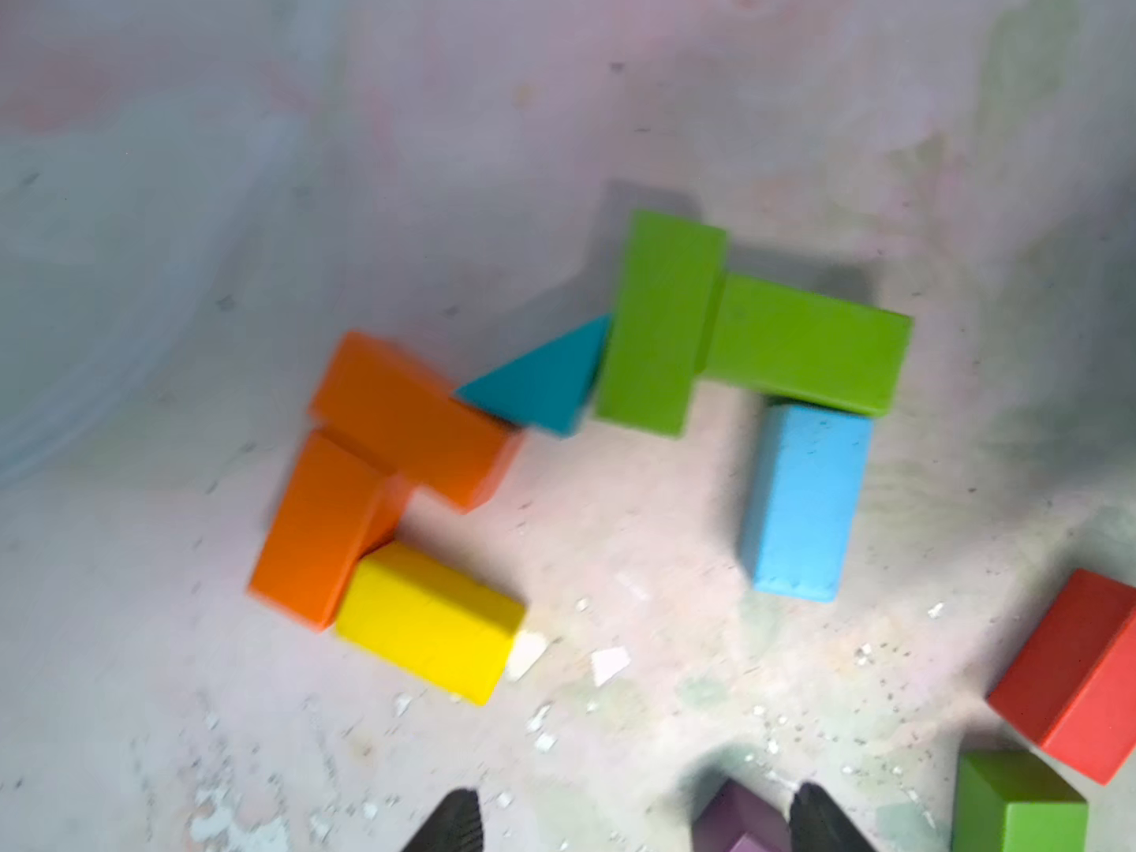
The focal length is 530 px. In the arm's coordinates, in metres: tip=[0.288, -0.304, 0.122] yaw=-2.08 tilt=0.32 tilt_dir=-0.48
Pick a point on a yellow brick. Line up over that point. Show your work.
Yellow brick: pixel (421, 614)
Where the gripper would land: (640, 576)
Gap right in the picture ≈ -0.074 m
Gap up in the picture ≈ -0.003 m
Picture right, in the arm's axes = (cos(yaw), sin(yaw)) = (cos(-2.08), sin(-2.08)) = (-0.487, -0.873)
Picture up, in the arm's axes = (-sin(yaw), cos(yaw)) = (0.873, -0.487)
Move = gap right · picture right + gap up · picture up = -0.074 · (-0.487, -0.873) + (-0.003) · (0.873, -0.487) = (0.033, 0.066) m
New position = tip + move = (0.288, -0.304) + (0.033, 0.066) = (0.321, -0.238) m
Distance to move = √(0.033² + 0.066²) = 0.074 m
Lined up already (within 0.02 m)? 0.074 ≥ 0.02, so no
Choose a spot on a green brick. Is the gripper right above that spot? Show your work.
Green brick: pixel (1021, 815)
Where the gripper would land: (640, 576)
Gap right in the picture ≈ 0.134 m
Gap up in the picture ≈ -0.073 m
Picture right, in the arm's axes = (cos(yaw), sin(yaw)) = (cos(-2.08), sin(-2.08)) = (-0.487, -0.873)
Picture up, in the arm's axes = (-sin(yaw), cos(yaw)) = (0.873, -0.487)
Move = gap right · picture right + gap up · picture up = 0.134 · (-0.487, -0.873) + (-0.073) · (0.873, -0.487) = (-0.129, -0.081) m
New position = tip + move = (0.288, -0.304) + (-0.129, -0.081) = (0.159, -0.385) m
Distance to move = √((-0.129)² + (-0.081)²) = 0.152 m
Lined up (within 0.02 m)? 0.152 ≥ 0.02, so no
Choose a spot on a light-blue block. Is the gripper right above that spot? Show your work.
Light-blue block: pixel (816, 443)
Where the gripper would land: (640, 576)
Gap right in the picture ≈ 0.056 m
Gap up in the picture ≈ 0.050 m
Picture right, in the arm's axes = (cos(yaw), sin(yaw)) = (cos(-2.08), sin(-2.08)) = (-0.487, -0.873)
Picture up, in the arm's axes = (-sin(yaw), cos(yaw)) = (0.873, -0.487)
Move = gap right · picture right + gap up · picture up = 0.056 · (-0.487, -0.873) + 0.050 · (0.873, -0.487) = (0.016, -0.073) m
New position = tip + move = (0.288, -0.304) + (0.016, -0.073) = (0.304, -0.377) m
Distance to move = √(0.016² + (-0.073)²) = 0.075 m
Lined up (within 0.02 m)? 0.075 ≥ 0.02, so no
